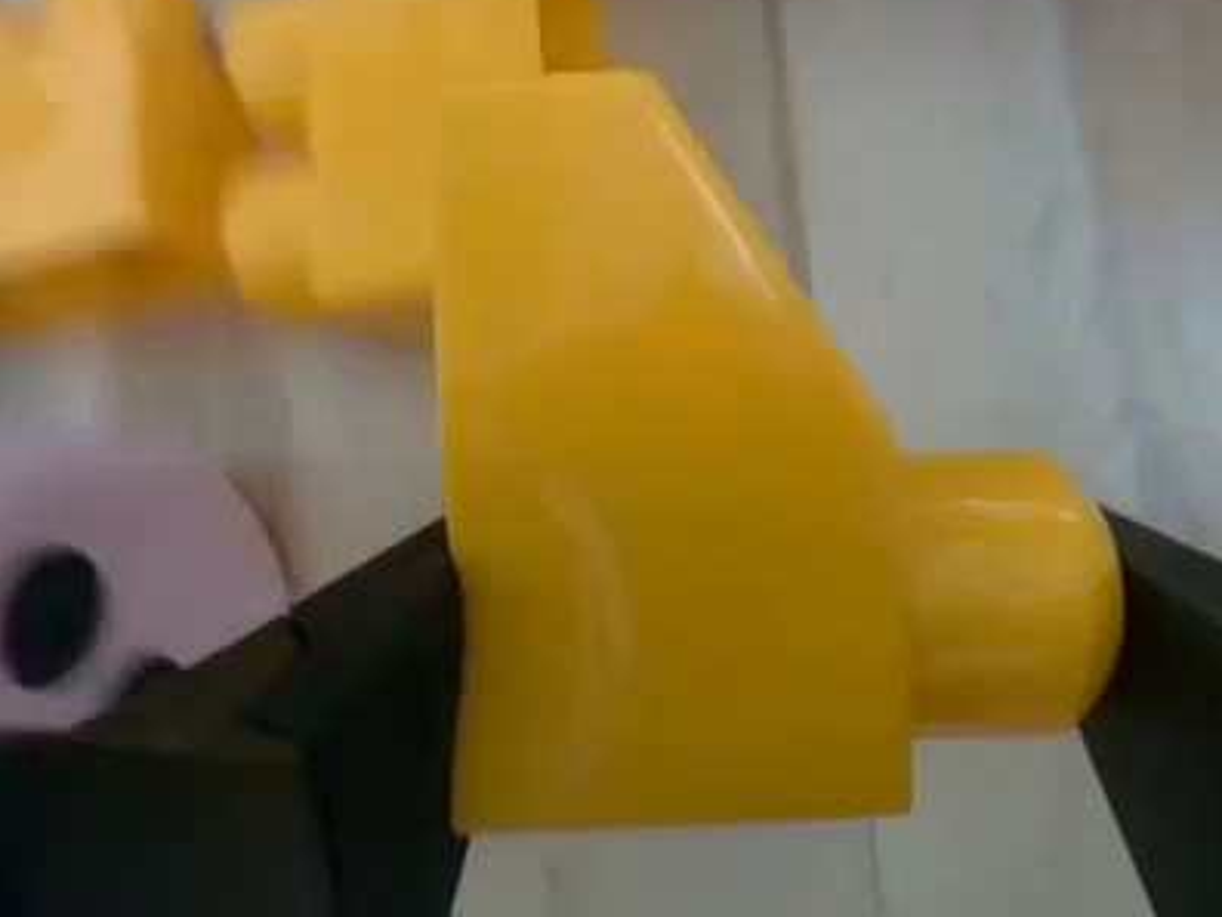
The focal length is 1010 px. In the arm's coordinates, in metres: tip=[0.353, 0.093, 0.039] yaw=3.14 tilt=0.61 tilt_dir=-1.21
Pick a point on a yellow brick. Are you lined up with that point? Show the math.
Yellow brick: at (671, 575)
Where the gripper would land if lowered vertically: (787, 534)
Error right in the picture: about -0.005 m
Error up in the picture: about -0.005 m
Picture right, in the arm's axes = (cos(yaw), sin(yaw)) = (cos(3.14), sin(3.14)) = (-1.000, 0.002)
Picture up, in the arm's axes = (-sin(yaw), cos(yaw)) = (-0.002, -1.000)
Move = error right * picture right + error up * picture up = -0.005 * (-1.000, 0.002) + (-0.005) * (-0.002, -1.000) = (0.005, 0.005) m
Target = tip + move = (0.353, 0.093) + (0.005, 0.005) = (0.358, 0.098) m
Length of the move = sqrt(0.005^2 + 0.005^2) = 0.007 m
Lined up (within 0.02 m)? 0.007 < 0.02, so yes
